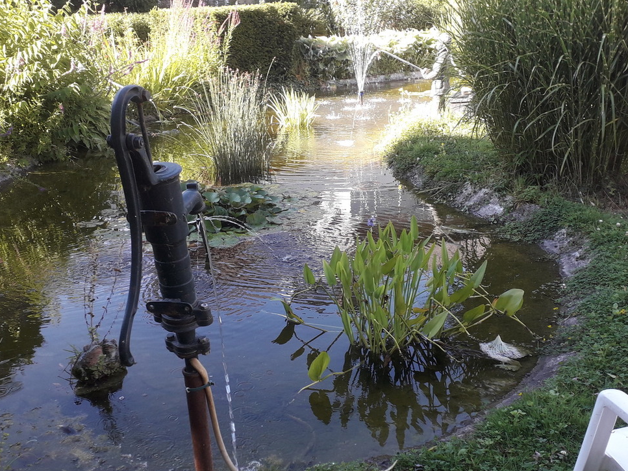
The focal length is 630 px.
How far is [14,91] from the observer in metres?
6.74

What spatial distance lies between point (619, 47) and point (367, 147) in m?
3.61

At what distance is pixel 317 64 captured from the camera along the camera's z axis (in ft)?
43.0

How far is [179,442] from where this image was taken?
8.49ft

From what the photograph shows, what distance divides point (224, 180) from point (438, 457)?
14.1 ft

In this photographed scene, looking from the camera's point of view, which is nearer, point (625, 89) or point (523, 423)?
point (523, 423)

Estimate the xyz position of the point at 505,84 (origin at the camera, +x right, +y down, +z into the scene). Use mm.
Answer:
(1465, -1158, 4786)

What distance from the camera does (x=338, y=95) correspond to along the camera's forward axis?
38.8 ft

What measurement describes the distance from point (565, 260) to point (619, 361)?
4.94 ft

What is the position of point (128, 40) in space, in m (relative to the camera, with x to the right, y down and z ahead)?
(-2.72, -2.86, 9.18)

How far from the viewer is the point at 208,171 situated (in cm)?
648

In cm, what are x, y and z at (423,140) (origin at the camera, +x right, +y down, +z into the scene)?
(121, -104, 690)

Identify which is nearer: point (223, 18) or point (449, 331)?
point (449, 331)

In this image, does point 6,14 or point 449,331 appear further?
point 6,14

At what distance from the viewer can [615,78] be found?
4.41 metres

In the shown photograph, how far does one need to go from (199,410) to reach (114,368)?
4.51ft

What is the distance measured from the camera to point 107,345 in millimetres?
3092

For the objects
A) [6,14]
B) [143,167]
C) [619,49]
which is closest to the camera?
[143,167]

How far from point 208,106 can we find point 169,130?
8.17ft

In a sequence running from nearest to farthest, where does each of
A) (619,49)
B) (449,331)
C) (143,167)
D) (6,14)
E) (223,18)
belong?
(143,167) → (449,331) → (619,49) → (6,14) → (223,18)

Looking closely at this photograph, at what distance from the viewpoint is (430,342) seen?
3225 mm

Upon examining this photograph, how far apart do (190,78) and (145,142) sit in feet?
26.0

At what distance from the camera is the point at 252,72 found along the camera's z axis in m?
11.7
